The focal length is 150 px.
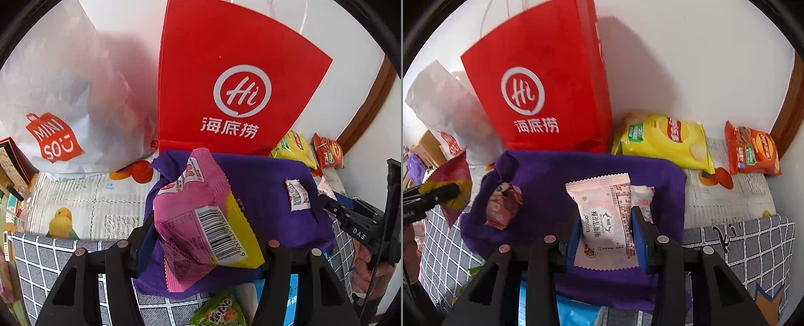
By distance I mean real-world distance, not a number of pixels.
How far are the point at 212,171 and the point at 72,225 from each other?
235 mm

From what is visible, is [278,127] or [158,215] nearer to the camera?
[158,215]

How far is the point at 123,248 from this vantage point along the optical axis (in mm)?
68

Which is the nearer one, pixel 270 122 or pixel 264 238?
pixel 264 238

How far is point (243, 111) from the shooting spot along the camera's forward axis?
206 millimetres

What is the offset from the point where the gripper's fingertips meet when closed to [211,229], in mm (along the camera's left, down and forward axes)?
(-8, -4, -50)

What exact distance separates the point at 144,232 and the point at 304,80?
25.6 cm

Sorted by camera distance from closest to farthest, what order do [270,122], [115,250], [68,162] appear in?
[115,250], [68,162], [270,122]

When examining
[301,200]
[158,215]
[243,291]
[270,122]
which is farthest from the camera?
[301,200]

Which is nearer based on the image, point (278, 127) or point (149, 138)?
point (278, 127)

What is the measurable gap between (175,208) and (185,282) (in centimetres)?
6.6

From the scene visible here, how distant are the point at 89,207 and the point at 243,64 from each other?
30.0 centimetres

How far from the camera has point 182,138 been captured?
0.245m

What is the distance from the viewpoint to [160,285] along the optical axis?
0.440 ft

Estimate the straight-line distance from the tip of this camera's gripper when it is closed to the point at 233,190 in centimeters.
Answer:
15.0

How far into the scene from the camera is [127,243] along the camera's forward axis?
0.073 metres

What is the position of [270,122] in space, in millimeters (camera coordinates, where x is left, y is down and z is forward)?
(-118, -85, 221)

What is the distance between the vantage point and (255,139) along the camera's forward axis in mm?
253

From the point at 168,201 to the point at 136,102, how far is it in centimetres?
19.1

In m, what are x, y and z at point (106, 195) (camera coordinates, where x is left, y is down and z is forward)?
(0.148, 0.035, 0.220)

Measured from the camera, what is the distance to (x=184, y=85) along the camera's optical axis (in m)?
0.168

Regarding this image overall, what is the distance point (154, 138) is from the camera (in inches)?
11.10

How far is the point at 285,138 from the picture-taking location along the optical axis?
0.324 m

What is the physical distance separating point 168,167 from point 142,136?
0.238ft

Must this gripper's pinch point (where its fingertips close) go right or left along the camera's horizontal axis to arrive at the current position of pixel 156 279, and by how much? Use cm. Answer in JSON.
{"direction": "left", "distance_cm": 4.5}

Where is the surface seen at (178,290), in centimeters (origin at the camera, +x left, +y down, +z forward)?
(1.6, 10.0, 10.6)

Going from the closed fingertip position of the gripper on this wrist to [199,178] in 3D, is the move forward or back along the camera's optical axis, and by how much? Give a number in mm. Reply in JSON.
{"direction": "back", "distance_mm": 23}
